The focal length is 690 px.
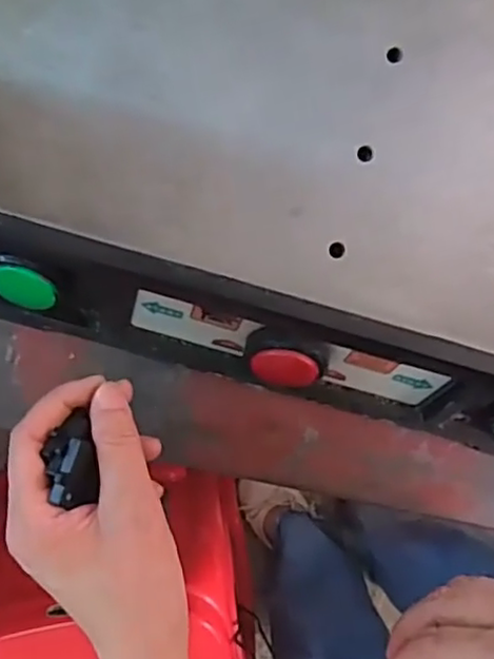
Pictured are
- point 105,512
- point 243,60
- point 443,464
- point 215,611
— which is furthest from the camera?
point 215,611

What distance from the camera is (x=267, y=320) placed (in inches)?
13.66

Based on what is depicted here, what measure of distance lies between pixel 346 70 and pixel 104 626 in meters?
0.270

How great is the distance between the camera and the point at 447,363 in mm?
349

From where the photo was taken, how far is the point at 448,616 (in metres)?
0.340

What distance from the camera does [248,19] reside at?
1.056 feet

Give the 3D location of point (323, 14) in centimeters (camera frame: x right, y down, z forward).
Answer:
(3.4, -14.1, 32.7)

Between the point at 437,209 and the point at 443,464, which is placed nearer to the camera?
the point at 437,209

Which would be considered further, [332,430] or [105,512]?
[332,430]

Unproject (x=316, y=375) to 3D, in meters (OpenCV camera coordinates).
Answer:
(0.036, 0.025, 0.366)

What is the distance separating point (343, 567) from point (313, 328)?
2.219 feet

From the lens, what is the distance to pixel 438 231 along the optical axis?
1.095 feet

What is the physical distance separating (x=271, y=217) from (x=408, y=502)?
200 mm

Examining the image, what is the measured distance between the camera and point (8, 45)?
1.003ft

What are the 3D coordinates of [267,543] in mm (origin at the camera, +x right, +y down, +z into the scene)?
(30, 323, 1027)

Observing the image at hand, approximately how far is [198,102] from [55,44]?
67 mm

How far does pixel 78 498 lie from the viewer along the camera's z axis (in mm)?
289

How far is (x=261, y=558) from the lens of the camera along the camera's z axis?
103.3 cm

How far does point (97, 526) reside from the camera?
0.288 metres

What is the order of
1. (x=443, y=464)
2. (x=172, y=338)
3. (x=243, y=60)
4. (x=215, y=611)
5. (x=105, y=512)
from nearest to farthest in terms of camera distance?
(x=105, y=512) < (x=243, y=60) < (x=172, y=338) < (x=443, y=464) < (x=215, y=611)

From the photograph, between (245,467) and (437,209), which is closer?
(437,209)

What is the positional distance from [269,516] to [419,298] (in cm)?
75.8

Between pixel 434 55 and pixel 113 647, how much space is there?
301 millimetres
